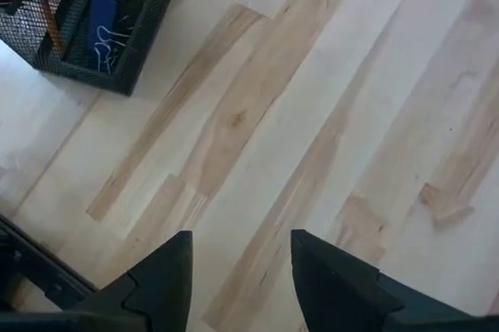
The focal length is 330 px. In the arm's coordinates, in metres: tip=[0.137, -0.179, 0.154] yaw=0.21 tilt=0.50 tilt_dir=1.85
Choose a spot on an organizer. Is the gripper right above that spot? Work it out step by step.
Organizer: pixel (70, 40)
Spot straight below the gripper: (233, 240)
Offset right in the image ≈ -0.137 m
Offset up in the image ≈ 0.169 m
Image right, in the arm's axes = (cos(yaw), sin(yaw)) = (cos(0.21), sin(0.21)) = (0.978, 0.208)
Image up, in the arm's axes = (-sin(yaw), cos(yaw)) = (-0.208, 0.978)
Move = offset right × image right + offset up × image up = -0.137 × (0.978, 0.208) + 0.169 × (-0.208, 0.978) = (-0.169, 0.137) m
Target = tip + move = (0.137, -0.179) + (-0.169, 0.137) = (-0.032, -0.042) m
Length of the move = √((-0.169)² + 0.137²) = 0.218 m
Lined up (within 0.02 m)? 0.218 ≥ 0.02, so no
